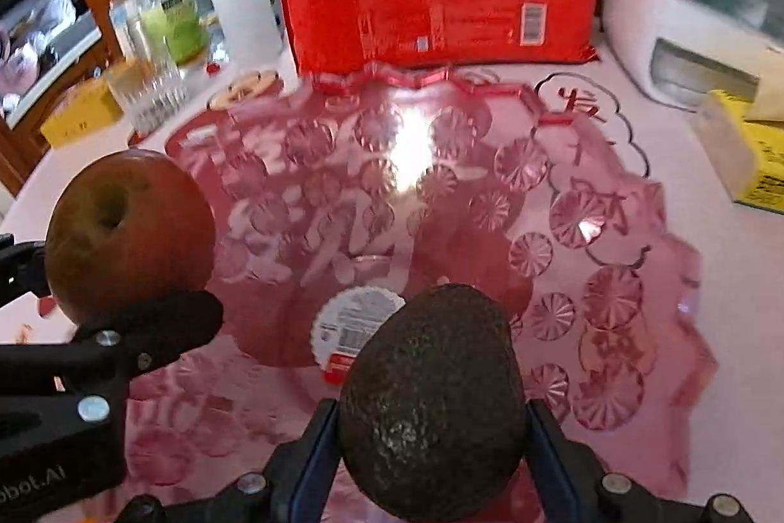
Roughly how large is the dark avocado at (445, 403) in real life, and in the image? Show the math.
Actual size ~ 5.3 cm
Edge pixels: (338, 424), (522, 389)
Size in the image = sqrt((522 - 338)**2 + (424 - 389)**2) = 187 px
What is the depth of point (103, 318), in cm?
8.1
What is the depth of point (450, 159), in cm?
20.8
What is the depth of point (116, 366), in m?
0.073
